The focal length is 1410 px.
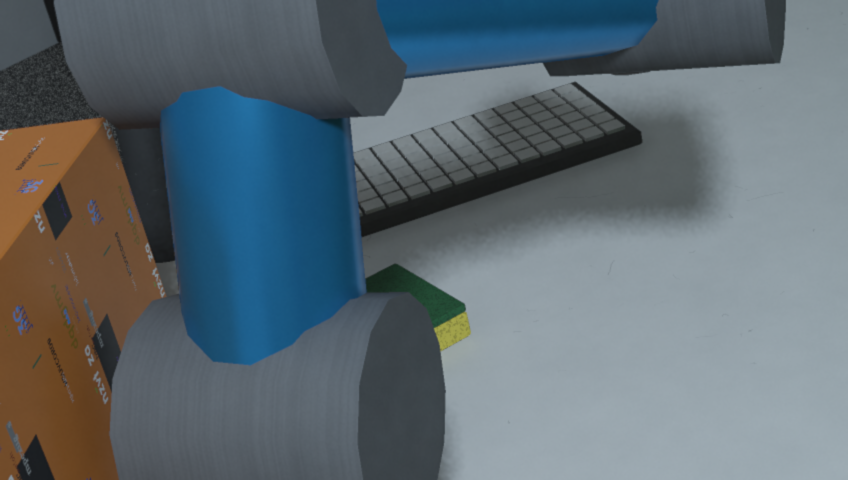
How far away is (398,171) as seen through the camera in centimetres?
115.6

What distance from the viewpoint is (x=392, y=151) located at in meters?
1.192

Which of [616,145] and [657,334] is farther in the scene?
[616,145]

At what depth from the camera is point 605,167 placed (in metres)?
1.127

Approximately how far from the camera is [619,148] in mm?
1144

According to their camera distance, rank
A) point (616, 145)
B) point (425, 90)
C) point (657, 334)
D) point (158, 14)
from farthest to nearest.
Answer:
1. point (425, 90)
2. point (616, 145)
3. point (657, 334)
4. point (158, 14)

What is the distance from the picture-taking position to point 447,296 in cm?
95.2

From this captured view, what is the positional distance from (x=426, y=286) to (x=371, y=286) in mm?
41

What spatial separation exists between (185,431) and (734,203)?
61.0 cm

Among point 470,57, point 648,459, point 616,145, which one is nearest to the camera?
point 470,57

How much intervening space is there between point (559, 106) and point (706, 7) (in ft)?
1.988

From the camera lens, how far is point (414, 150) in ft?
3.889

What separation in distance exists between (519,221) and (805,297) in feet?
0.803

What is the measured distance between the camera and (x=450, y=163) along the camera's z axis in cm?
115.0

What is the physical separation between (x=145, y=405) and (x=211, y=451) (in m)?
0.032

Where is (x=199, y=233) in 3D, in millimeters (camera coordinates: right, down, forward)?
(-83, -2, 521)

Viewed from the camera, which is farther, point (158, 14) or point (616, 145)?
point (616, 145)

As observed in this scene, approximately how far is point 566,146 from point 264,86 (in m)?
0.662

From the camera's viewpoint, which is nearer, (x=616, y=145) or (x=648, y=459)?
(x=648, y=459)

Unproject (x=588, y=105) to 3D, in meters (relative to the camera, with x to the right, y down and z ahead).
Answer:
(0.140, -0.114, 1.195)

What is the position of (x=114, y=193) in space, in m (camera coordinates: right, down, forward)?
(-0.131, -0.020, 0.595)

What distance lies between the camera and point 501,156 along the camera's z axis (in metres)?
1.145

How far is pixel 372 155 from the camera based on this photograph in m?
1.194
